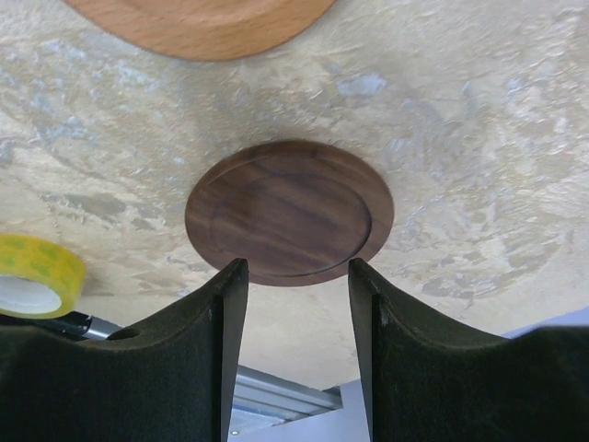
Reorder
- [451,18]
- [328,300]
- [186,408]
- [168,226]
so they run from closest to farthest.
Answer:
[186,408]
[451,18]
[168,226]
[328,300]

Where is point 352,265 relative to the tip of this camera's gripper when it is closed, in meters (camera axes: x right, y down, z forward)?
(0.021, -0.001, -0.013)

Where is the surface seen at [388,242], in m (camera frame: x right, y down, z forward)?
(0.044, 0.008, 0.181)

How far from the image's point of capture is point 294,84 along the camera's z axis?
0.11m

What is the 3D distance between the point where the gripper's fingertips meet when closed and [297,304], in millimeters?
81

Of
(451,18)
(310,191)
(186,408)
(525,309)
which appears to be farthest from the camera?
(525,309)

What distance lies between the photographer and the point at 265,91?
116 millimetres

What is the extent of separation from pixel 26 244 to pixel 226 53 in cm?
13.3

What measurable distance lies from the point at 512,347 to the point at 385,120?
10.0cm

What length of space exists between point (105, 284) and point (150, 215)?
0.07 meters

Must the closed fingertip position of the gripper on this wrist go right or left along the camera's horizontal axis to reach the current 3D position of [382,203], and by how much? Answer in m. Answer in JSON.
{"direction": "right", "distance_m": 0.034}

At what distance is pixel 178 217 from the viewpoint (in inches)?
6.22

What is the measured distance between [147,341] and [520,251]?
0.20 m

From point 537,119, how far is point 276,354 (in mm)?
232

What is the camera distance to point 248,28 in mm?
93

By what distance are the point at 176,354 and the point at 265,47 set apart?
7.9 cm

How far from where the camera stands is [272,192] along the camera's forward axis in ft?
0.45

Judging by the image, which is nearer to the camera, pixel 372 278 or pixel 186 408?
pixel 186 408

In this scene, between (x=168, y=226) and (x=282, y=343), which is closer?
(x=168, y=226)

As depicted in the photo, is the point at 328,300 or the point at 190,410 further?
the point at 328,300

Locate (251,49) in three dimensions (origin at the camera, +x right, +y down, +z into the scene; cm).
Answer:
(-1.3, -4.8, 9.7)

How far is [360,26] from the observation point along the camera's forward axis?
0.335 feet

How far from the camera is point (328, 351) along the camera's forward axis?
283 mm

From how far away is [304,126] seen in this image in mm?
126

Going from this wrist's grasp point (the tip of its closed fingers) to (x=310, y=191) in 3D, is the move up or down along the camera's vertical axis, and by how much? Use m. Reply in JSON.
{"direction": "up", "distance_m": 0.029}

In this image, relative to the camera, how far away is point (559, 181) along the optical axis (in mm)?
155

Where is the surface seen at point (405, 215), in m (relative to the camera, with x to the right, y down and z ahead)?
(0.048, -0.005, 0.166)
